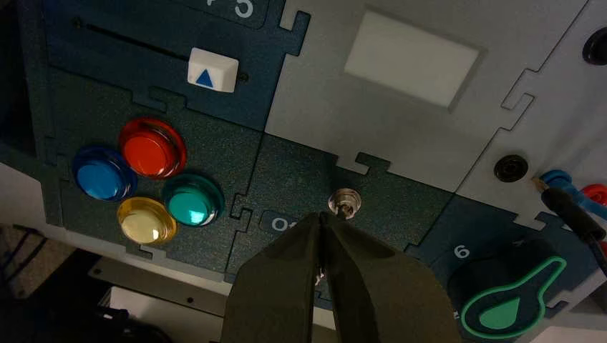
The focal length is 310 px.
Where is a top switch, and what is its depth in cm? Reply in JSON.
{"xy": [211, 67], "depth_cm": 12.5}
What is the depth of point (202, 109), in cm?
14.2
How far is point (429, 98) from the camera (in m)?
0.130
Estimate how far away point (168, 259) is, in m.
0.191
